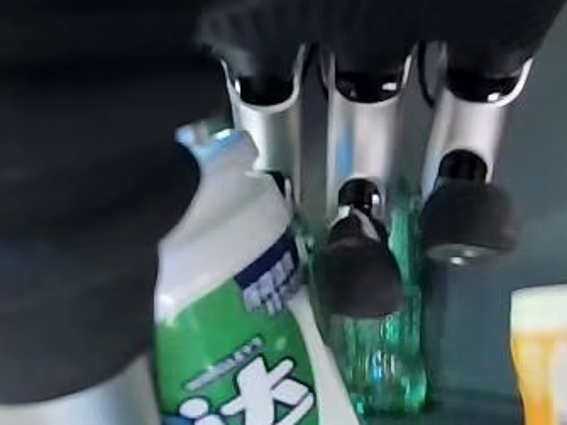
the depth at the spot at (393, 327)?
46.9 centimetres.
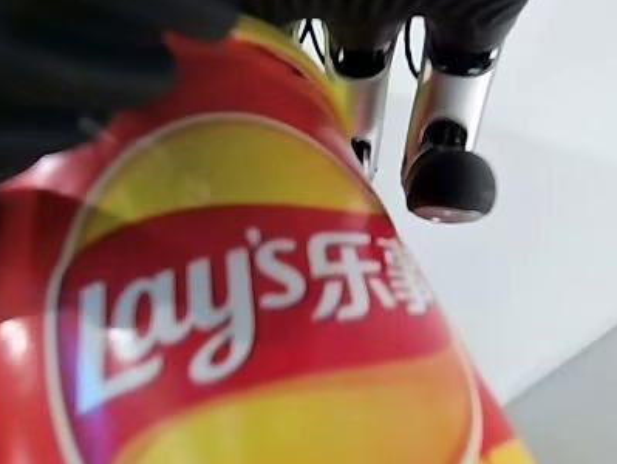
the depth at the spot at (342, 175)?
7.8 centimetres.
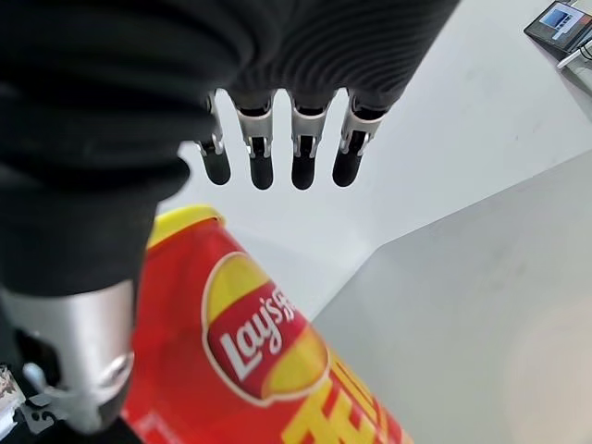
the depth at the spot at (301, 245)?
71.6 centimetres.
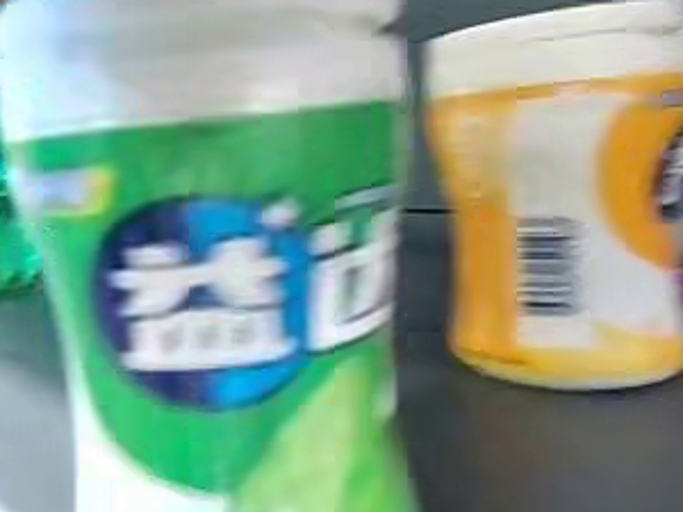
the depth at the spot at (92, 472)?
10.1 centimetres.
